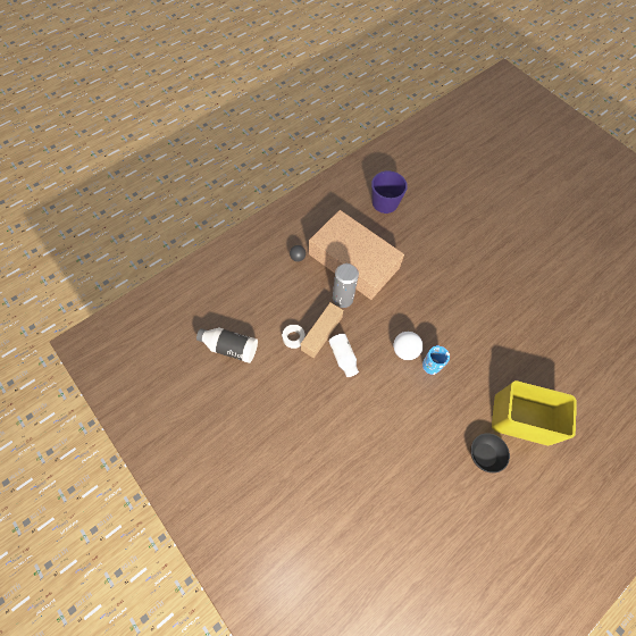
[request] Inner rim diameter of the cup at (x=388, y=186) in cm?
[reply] 8.5 cm
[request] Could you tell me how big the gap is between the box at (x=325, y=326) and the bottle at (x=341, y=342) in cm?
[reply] 1.0 cm
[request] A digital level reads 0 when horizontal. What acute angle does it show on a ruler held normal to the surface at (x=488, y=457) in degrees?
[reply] 90 degrees
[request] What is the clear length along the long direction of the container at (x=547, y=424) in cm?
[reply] 12.7 cm
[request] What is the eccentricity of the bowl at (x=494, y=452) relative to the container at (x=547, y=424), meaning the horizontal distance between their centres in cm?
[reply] 12.8 cm
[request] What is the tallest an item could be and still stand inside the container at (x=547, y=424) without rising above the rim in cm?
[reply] 9.1 cm
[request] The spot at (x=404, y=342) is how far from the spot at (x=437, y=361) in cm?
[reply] 10.8 cm
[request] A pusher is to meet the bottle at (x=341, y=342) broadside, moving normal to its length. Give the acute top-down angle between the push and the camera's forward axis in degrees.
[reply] 69 degrees
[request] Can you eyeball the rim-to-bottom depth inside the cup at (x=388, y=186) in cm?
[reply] 7.0 cm
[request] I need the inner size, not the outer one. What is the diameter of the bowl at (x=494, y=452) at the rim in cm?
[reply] 7.8 cm
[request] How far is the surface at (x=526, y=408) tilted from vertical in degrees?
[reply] 89 degrees
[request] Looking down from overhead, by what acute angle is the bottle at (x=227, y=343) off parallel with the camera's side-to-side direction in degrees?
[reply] 17 degrees
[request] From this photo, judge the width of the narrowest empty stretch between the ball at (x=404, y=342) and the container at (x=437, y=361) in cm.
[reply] 1.4 cm
